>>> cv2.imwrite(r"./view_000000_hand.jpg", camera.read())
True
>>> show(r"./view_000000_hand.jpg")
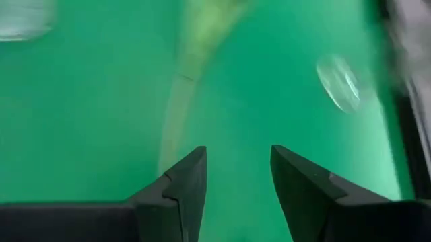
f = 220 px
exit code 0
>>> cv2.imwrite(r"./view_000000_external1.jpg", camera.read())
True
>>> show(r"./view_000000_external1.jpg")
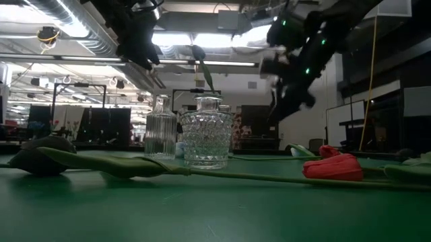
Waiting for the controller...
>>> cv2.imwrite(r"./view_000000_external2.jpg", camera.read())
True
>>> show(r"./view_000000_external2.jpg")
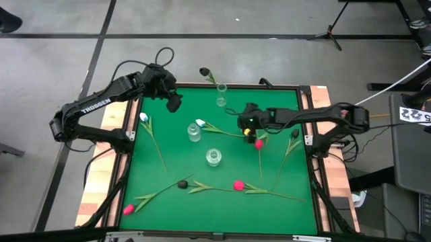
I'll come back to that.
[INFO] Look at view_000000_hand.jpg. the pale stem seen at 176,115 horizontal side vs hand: left
